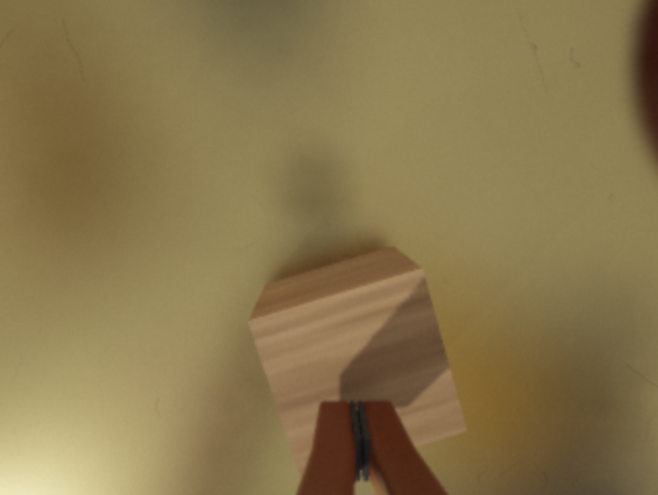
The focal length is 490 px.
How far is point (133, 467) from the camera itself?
184mm

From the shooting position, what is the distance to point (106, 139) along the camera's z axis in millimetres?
169

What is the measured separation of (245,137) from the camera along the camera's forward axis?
0.559 feet

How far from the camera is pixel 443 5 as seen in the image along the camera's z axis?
0.167 metres

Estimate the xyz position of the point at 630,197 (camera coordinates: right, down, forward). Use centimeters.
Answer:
(11.0, -1.8, 17.7)

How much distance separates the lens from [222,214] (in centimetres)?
17.3

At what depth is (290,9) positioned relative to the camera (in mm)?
166

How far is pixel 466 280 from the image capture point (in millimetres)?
179

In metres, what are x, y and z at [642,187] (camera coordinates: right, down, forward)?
(0.114, -0.022, 0.177)

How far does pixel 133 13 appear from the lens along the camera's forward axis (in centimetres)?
16.4
